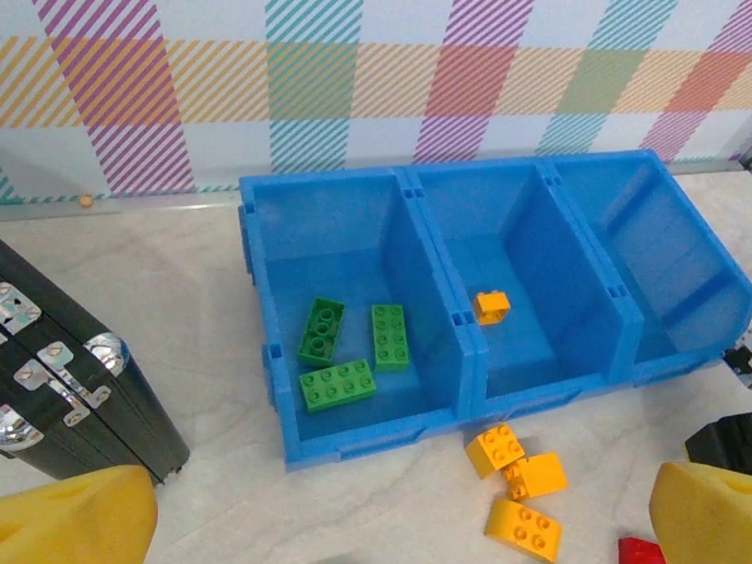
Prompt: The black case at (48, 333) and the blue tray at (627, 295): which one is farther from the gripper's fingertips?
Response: The blue tray

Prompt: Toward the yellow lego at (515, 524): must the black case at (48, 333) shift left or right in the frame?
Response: Right

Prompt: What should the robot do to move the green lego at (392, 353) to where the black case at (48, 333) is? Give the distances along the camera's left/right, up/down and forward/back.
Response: 15.5 cm left, 3.3 cm up and 24.4 cm back

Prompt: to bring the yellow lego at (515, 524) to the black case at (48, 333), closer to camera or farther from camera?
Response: Closer

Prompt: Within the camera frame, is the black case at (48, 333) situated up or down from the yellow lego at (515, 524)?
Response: Up

